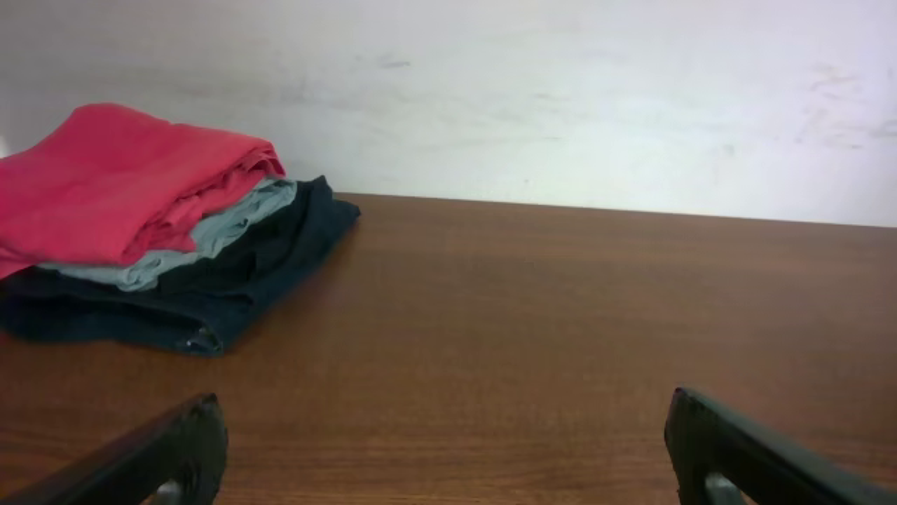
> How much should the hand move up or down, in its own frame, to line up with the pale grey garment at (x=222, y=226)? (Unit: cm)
Down by 8.2 centimetres
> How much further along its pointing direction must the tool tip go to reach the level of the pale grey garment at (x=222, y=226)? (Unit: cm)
29.8 centimetres
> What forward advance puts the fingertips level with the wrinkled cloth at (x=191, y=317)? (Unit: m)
0.208 metres
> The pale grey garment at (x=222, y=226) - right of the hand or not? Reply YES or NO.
NO
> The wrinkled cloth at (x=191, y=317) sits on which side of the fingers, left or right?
Left
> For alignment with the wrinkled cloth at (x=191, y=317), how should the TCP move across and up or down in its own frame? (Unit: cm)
Left by 19.1 centimetres / down by 11.7 centimetres
